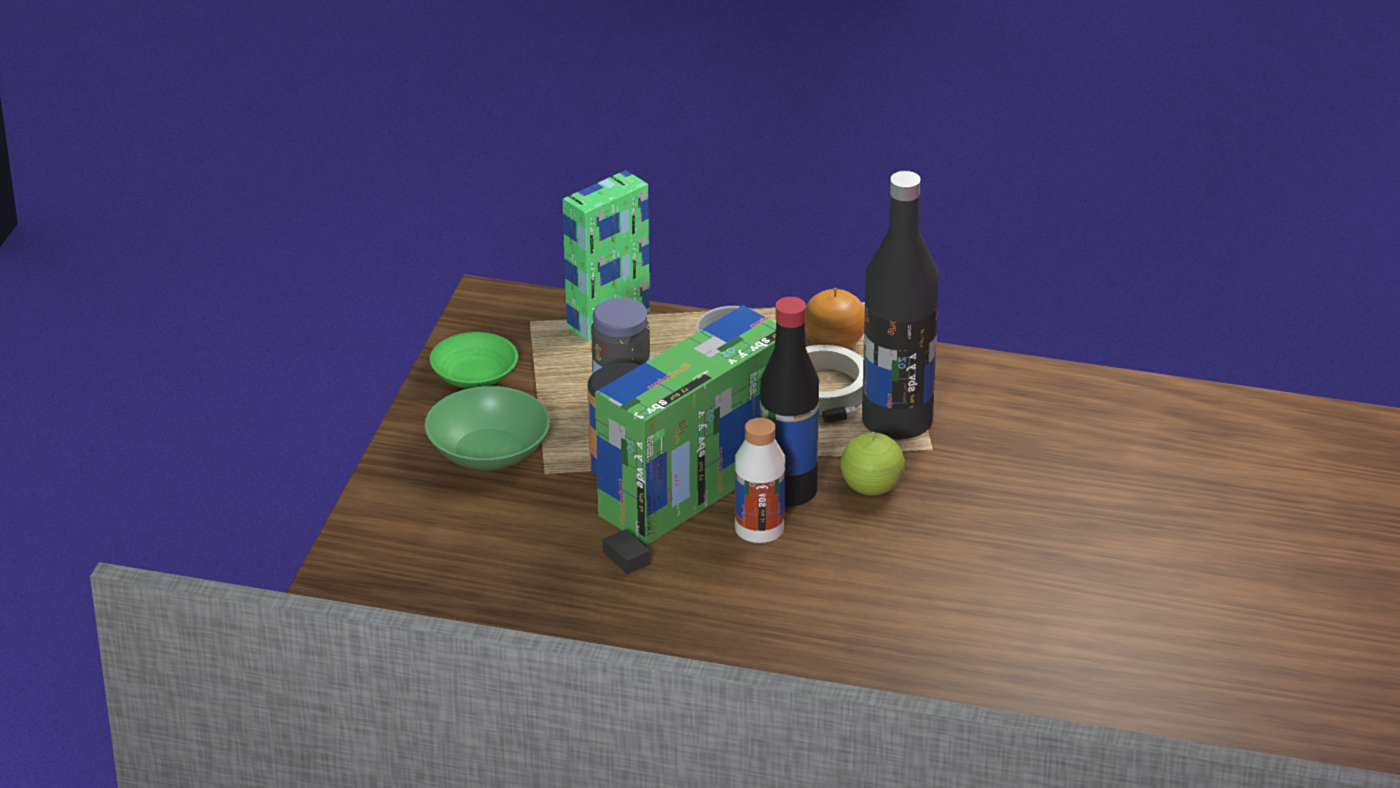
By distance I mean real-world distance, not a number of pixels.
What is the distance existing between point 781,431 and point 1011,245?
220.1cm

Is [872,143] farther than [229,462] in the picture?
Yes

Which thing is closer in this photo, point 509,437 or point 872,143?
point 509,437

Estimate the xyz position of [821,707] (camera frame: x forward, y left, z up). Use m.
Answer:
(2.994, -0.101, -0.259)

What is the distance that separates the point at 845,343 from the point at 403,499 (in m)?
0.524

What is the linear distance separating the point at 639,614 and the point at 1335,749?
692mm

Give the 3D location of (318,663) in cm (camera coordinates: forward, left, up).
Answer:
(311.1, 32.8, -23.2)

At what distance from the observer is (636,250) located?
3.954 metres

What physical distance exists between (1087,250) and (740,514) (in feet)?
7.345

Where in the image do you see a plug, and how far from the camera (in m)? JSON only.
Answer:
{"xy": [838, 414], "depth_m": 3.840}

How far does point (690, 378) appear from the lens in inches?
143.38

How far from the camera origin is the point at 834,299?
3.920 metres

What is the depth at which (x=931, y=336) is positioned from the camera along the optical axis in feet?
12.346

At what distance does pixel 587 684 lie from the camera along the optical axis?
304.6cm

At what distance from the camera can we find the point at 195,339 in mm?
5616

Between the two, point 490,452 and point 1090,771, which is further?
point 490,452

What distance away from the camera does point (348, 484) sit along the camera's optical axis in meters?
3.765

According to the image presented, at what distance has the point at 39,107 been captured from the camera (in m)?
6.179
